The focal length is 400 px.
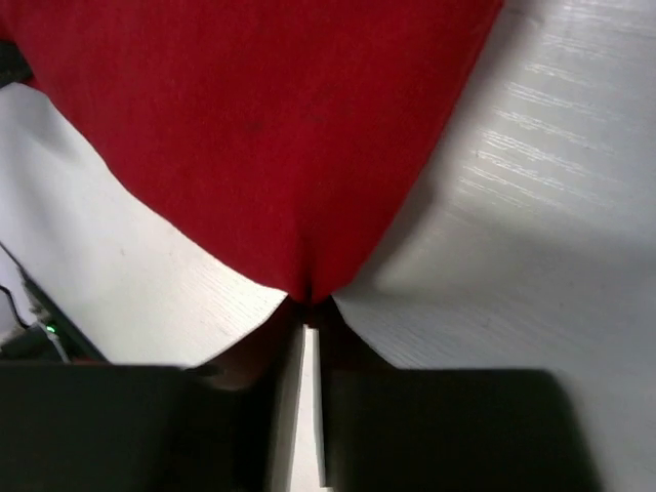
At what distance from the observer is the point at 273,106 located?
0.388ft

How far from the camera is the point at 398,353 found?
14.0 cm

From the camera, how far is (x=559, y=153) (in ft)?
0.27

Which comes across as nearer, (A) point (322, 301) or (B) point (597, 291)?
(B) point (597, 291)

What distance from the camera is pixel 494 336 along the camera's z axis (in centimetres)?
11.2

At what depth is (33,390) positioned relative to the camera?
33 mm

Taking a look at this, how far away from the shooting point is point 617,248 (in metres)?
0.08

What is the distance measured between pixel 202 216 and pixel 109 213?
127 mm

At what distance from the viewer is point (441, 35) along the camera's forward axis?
8.3 cm

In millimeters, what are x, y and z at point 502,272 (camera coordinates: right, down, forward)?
(45, 5, 102)

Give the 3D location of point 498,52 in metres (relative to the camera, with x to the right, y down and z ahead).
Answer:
(0.035, -0.041, 0.082)

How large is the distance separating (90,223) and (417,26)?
0.28 meters

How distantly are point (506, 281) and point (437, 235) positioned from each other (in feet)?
0.07

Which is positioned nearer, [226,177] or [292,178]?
[292,178]

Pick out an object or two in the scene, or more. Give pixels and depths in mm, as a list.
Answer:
- deep red cloth t-shirt (268, 123): 122 mm

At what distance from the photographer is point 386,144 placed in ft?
0.33

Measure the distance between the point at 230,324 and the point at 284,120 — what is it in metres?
0.13

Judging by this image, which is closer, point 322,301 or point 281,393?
point 281,393
